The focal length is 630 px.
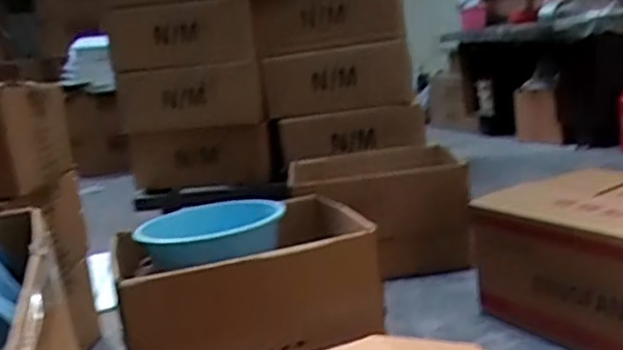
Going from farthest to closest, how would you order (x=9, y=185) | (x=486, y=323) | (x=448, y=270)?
(x=448, y=270), (x=486, y=323), (x=9, y=185)

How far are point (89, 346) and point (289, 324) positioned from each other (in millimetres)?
838

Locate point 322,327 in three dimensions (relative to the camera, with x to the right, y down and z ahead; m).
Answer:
(0.025, 0.354, 1.469)

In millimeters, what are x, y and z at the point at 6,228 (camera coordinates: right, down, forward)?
(-387, 68, 800)

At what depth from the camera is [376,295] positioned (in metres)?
1.521

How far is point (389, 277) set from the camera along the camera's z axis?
2.180 metres

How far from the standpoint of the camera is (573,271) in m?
1.420

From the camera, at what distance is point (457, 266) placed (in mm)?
2132

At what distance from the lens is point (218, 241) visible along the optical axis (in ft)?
5.175

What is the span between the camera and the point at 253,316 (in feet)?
4.661

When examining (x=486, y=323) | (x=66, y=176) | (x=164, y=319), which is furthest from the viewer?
(x=66, y=176)

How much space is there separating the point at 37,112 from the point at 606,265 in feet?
4.813

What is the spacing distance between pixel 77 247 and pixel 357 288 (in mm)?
920

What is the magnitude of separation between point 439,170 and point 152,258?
3.169 feet

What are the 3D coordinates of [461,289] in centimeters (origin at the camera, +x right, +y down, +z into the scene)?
(47.8, 36.3, 200.9)

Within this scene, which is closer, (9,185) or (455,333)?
(9,185)

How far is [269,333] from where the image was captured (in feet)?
4.717

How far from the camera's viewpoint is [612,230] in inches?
55.08

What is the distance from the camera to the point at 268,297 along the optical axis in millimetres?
1422

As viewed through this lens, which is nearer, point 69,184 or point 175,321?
point 175,321

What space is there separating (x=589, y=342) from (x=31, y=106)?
1.520 metres

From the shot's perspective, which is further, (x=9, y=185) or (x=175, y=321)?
(x=9, y=185)

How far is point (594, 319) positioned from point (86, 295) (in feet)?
4.700
